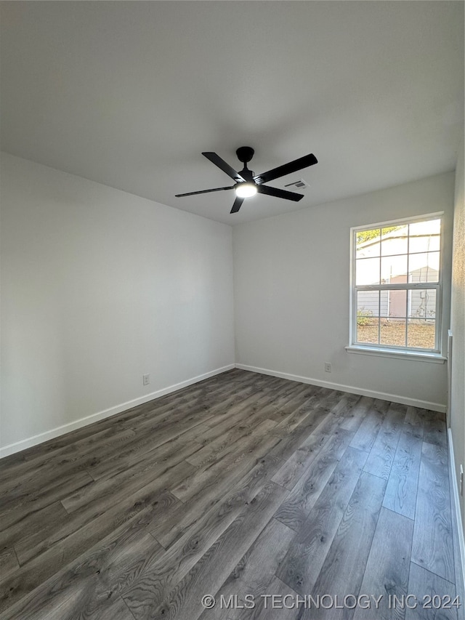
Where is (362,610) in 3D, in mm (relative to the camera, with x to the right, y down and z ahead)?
(571, 1313, 1069)

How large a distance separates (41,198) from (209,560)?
10.3 ft

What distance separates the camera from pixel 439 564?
48.4 inches

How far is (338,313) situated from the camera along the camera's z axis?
3.42 m

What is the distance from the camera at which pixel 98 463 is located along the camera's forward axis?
6.81 ft

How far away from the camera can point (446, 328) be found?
271cm

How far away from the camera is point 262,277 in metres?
4.15

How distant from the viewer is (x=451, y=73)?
1.44 m

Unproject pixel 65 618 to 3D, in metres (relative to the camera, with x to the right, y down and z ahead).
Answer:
(-0.72, 1.33, 1.06)

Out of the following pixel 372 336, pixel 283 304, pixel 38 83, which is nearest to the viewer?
pixel 38 83

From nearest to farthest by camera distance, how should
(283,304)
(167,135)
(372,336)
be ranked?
(167,135) < (372,336) < (283,304)

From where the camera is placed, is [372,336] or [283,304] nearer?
[372,336]

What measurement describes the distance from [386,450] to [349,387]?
126cm

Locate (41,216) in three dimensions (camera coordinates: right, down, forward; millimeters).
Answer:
(-1846, -900, 2365)

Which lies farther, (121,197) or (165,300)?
(165,300)

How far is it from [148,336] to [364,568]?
9.42 ft

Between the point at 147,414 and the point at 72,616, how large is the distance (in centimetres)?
185

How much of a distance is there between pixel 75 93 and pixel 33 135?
2.25 ft

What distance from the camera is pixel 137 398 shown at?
3.14 meters

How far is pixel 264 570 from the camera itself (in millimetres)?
1217

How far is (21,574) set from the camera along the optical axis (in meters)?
1.24

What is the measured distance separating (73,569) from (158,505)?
497 mm

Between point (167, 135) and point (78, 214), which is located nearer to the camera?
point (167, 135)
